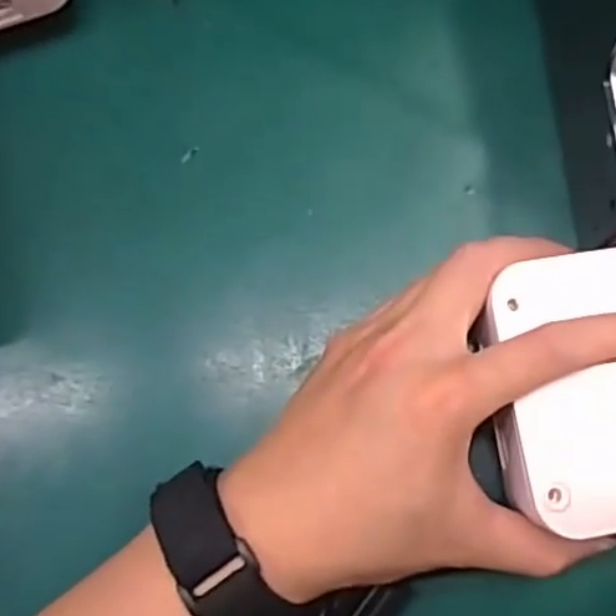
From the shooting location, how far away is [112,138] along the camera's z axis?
363 mm

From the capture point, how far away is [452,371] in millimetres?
253

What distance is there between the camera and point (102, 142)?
361 millimetres

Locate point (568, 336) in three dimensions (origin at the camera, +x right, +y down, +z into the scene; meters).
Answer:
(0.089, 0.010, 0.252)

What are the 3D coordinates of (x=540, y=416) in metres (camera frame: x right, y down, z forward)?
(0.082, 0.038, 0.262)

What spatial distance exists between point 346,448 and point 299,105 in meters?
0.18

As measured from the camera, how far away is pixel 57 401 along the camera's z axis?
35.7 centimetres

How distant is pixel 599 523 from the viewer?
10.09 inches

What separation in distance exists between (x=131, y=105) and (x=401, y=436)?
20.9 cm

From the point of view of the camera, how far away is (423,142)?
0.35 m

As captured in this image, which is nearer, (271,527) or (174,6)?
(271,527)

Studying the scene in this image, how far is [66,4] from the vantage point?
1.212 feet

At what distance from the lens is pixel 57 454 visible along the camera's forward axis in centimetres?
35.5

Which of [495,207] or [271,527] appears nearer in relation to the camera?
[271,527]

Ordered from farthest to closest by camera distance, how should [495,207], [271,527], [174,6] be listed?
[174,6] → [495,207] → [271,527]

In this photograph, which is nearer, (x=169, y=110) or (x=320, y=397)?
(x=320, y=397)

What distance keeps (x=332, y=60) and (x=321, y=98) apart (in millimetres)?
21

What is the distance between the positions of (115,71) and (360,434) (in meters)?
0.22

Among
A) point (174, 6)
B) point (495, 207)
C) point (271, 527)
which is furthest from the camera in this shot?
point (174, 6)

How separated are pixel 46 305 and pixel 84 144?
75 millimetres

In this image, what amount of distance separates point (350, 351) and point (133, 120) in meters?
0.16

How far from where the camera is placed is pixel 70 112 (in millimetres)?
363

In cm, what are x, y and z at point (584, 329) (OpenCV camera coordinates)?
(9.5, 0.7, 25.3)
